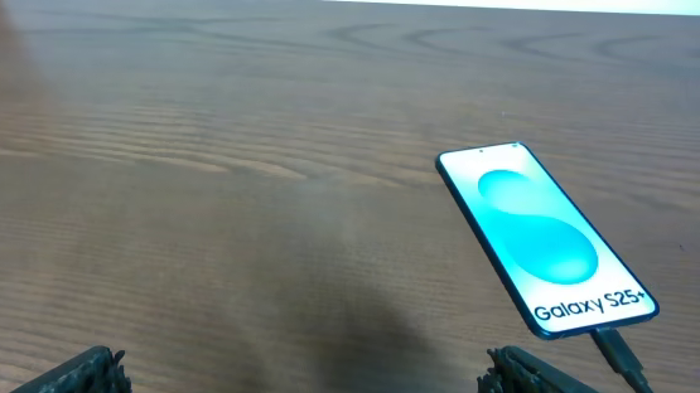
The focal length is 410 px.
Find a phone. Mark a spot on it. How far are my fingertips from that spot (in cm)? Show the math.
Where the fingertips would meet: at (295, 372), depth: about 9.5 cm
Phone: at (575, 289), depth: about 23.8 cm
Forward = object depth - fingertip depth = 23.8 - 9.5 = 14.3 cm
Right of the fingertips: about 16.3 cm
Down from the fingertips: about 0.2 cm
Distance = sqrt(forward^2 + right^2 + down^2) = sqrt(14.3^2 + 16.3^2 + 0.2^2) = 21.7 cm
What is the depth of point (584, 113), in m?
0.365
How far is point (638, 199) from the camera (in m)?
0.295
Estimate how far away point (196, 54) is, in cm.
44.7
